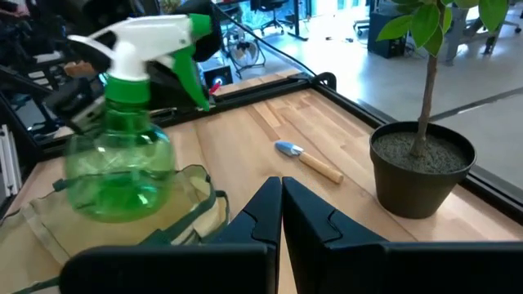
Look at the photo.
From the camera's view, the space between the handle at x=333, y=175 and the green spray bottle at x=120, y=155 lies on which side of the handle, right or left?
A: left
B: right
A
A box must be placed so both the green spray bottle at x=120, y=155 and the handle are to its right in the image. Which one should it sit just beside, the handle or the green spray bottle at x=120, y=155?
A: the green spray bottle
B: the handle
A
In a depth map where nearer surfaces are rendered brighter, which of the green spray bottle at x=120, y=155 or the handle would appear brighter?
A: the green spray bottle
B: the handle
A
